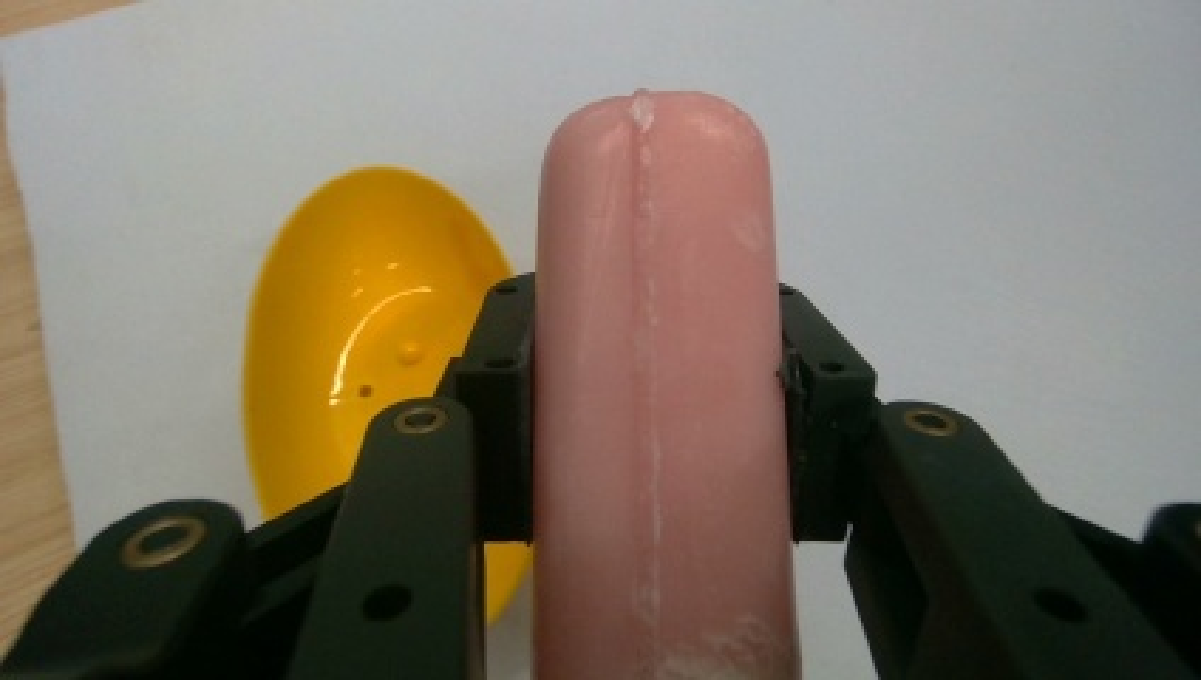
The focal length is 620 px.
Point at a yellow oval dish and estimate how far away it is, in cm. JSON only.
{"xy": [352, 352], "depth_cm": 18.2}
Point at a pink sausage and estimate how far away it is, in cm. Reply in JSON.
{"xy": [652, 352], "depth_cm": 7.9}
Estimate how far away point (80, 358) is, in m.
0.20
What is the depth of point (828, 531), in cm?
8.4
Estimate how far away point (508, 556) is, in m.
0.14
